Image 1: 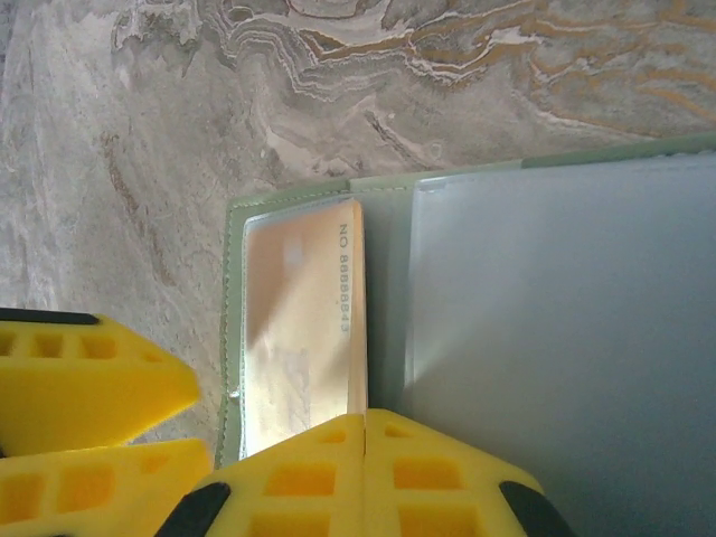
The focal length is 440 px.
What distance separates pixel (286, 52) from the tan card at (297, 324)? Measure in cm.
8.8
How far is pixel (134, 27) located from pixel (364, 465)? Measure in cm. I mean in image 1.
24.8
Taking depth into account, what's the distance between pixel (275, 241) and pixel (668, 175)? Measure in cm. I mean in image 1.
9.2
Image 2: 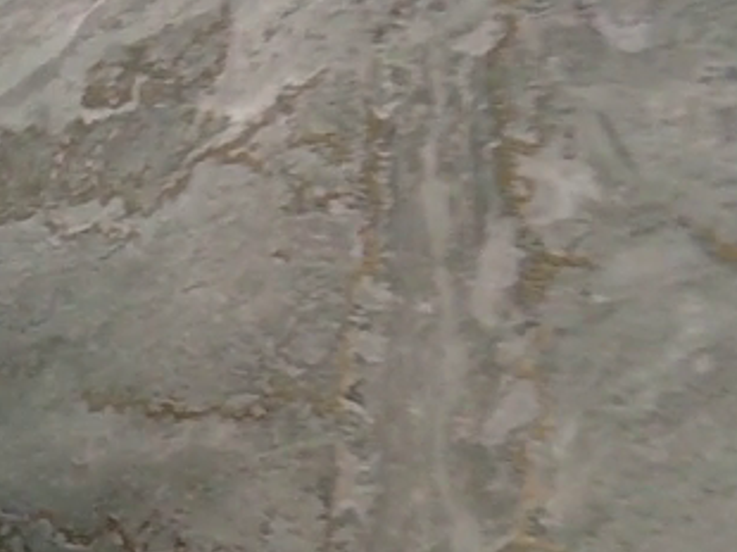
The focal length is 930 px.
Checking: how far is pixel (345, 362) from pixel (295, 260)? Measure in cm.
2.4
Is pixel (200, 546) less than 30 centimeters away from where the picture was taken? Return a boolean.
true
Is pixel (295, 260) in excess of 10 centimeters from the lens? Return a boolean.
true
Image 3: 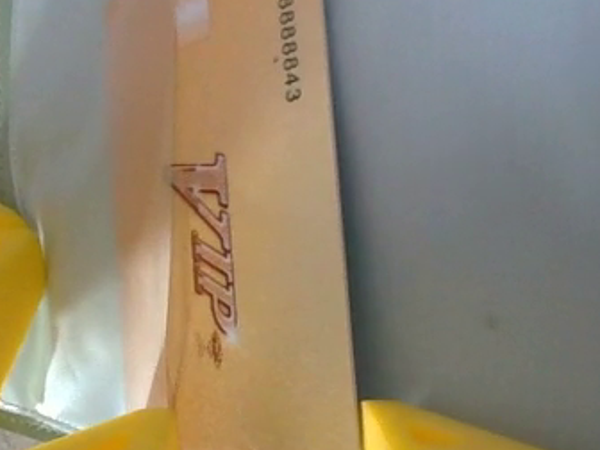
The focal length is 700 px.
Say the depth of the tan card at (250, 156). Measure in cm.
10.6
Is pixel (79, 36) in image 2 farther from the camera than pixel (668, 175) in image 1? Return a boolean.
true
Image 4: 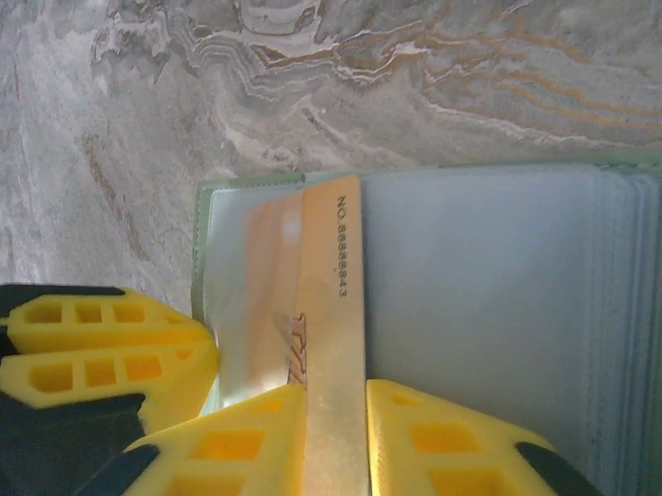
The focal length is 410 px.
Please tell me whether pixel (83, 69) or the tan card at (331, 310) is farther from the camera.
pixel (83, 69)
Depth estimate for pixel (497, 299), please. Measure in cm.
8.5
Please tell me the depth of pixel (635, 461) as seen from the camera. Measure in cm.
7.2
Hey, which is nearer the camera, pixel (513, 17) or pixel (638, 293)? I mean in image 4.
pixel (638, 293)
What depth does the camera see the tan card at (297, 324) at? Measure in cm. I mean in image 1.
11.6
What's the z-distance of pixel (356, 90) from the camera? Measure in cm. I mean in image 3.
9.8
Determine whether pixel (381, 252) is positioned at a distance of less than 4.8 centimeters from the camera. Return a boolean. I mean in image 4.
false
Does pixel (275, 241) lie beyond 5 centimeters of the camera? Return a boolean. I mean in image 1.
true
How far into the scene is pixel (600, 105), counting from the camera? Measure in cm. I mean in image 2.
15.0
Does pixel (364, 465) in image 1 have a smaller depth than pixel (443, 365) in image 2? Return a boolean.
true
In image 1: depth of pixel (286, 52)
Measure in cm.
14.0
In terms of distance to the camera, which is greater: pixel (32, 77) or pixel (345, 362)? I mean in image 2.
pixel (32, 77)
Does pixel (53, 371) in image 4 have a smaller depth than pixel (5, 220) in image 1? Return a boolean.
true
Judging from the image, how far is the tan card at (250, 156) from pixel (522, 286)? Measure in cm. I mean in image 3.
4.3
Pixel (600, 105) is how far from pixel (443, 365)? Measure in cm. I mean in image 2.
4.7
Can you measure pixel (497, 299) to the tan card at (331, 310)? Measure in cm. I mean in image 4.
4.2
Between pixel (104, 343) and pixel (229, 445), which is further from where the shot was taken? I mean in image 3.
pixel (104, 343)
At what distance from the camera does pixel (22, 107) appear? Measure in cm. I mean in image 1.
38.0
